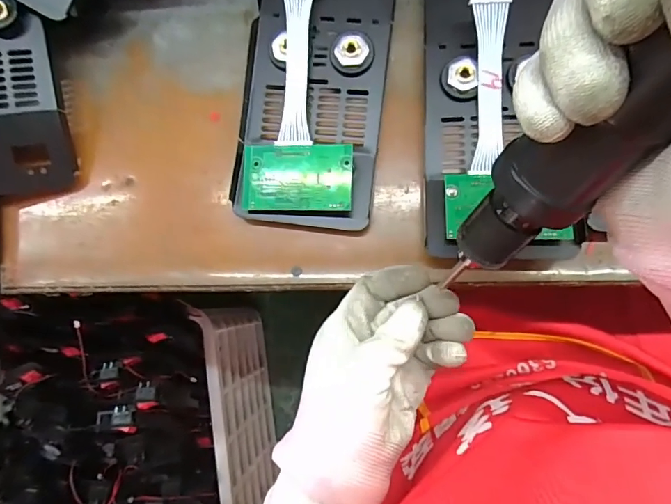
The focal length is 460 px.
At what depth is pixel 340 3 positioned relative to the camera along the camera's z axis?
1.071 ft

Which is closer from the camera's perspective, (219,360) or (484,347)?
(484,347)

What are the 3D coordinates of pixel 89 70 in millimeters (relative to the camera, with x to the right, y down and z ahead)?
(-192, -141, 358)

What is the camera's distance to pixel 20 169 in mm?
335

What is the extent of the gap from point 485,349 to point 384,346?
9.82 inches

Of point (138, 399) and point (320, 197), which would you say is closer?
point (320, 197)

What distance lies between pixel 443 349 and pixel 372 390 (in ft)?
0.16

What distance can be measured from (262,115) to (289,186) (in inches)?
2.47

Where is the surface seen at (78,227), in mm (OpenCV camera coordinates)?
(-191, -18, 341)

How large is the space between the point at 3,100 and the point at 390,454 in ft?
1.15

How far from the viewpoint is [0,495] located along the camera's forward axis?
0.74 m

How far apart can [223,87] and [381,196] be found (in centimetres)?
14.4

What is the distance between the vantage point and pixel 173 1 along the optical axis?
35.5cm

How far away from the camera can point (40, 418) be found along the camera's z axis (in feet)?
2.44

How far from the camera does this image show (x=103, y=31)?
36.0cm

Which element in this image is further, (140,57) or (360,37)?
(140,57)

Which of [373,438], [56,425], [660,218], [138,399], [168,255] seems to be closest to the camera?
[660,218]

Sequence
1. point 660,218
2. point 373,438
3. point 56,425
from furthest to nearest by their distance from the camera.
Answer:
point 56,425 → point 373,438 → point 660,218

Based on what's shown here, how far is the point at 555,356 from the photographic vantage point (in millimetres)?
441

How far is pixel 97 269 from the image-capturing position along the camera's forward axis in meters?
0.34

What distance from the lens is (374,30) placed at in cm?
32.0

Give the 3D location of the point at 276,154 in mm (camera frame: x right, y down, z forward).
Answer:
(-40, -66, 310)

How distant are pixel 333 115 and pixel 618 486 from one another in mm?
261
